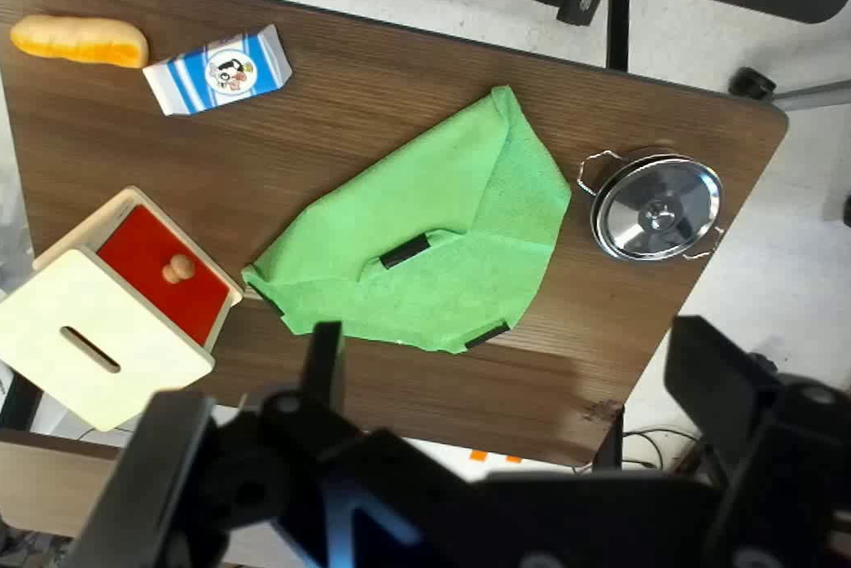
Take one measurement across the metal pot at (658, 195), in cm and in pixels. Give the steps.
Real size ≈ 9.7 cm
Edges: (648, 147), (652, 260)
Size in pixels = √((652 − 648)² + (260 − 147)²) = 113 px
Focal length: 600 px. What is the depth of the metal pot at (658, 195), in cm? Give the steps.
Depth = focal length × real size ÷ size in pixels = 600 × 9.7 ÷ 113 = 51.5 cm
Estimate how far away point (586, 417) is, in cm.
68.6
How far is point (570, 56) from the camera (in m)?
1.05
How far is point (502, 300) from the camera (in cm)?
59.3
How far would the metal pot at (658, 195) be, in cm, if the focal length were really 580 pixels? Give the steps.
Depth = focal length × real size ÷ size in pixels = 580 × 9.7 ÷ 113 = 49.8 cm
